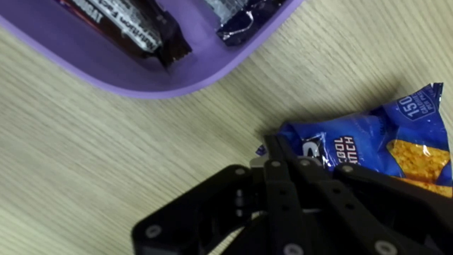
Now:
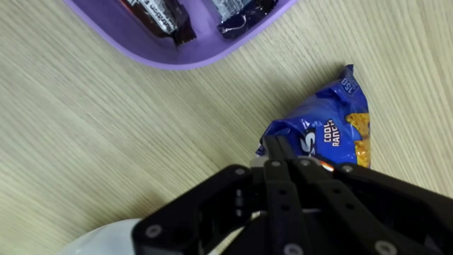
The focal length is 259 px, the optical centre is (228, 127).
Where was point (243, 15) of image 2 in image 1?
[249, 12]
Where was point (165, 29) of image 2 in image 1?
[145, 47]
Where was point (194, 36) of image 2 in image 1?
[188, 49]
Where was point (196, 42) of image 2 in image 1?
[192, 57]
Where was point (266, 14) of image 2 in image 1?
[280, 5]
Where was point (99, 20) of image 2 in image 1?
[60, 48]
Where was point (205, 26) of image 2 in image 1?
[201, 34]
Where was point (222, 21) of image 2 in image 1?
[222, 24]
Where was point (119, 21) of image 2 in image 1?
[91, 45]
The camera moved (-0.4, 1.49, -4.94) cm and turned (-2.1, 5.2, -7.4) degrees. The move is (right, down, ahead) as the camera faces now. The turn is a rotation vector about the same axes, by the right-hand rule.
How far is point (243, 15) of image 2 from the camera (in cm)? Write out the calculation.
In image 1: (249, 12)
Lens distortion: small
With the camera's turn undone = (249, 12) rotated by (2.1, -5.2, 7.4) degrees = (241, 3)
Disparity in y = 3 - 15 = -12 px
Pixels from centre = 3 - 127 = -124 px
Depth = (focal length * move down - pixels from centre * move ahead) / disparity = (259 * 1.49 - (-124) * (-4.94)) / (-12) = (385.91 - 612.56) / (-12) = -226.65 / (-12) = 18.9 cm
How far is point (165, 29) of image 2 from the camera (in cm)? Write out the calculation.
In image 1: (145, 47)
Lens distortion: small
With the camera's turn undone = (145, 47) rotated by (2.1, -5.2, 7.4) degrees = (129, 22)
Disparity in x = 129 - 165 = -36 px
Pixels from centre = 129 - 228 = -99 px
Depth = (focal length * move right - pixels from centre * move ahead) / disparity = (259 * (-0.4) - (-99) * (-4.94)) / (-36) = (-103.6 - 489.06) / (-36) = -592.66 / (-36) = 16.5 cm
